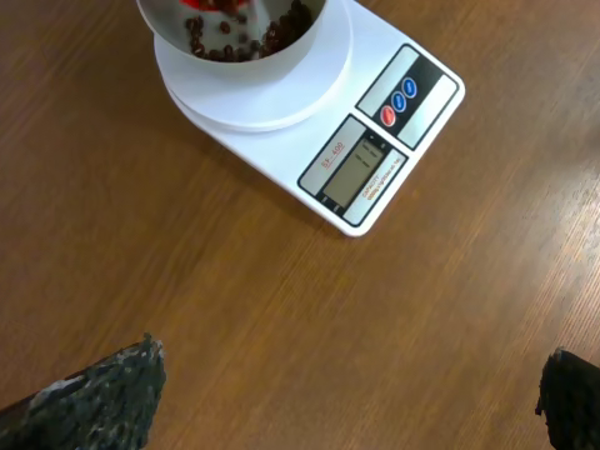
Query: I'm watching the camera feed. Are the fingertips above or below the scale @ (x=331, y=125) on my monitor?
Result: In the picture, the fingertips are below the scale @ (x=331, y=125).
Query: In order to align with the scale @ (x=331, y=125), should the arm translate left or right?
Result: Left, no doubt.
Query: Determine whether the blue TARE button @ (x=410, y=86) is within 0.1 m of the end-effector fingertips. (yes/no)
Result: No
